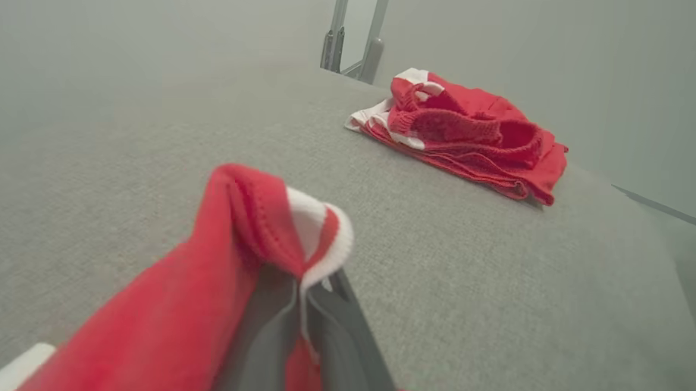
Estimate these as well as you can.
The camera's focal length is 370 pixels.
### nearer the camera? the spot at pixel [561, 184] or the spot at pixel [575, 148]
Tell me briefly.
The nearer one is the spot at pixel [561, 184].

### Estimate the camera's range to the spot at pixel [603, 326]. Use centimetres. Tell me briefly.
It's roughly 22.2cm from the lens.

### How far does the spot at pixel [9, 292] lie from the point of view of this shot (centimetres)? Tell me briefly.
It's 13.7cm away.

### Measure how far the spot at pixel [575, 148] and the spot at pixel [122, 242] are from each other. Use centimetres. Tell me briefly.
About 110.7cm, straight-line.

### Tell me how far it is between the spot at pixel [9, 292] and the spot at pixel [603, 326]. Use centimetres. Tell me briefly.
Just about 30.4cm.

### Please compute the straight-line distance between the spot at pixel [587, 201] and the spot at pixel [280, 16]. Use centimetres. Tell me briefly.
Straight line: 79.8cm.

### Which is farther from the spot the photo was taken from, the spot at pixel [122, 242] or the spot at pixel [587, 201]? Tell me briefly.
It would be the spot at pixel [587, 201].

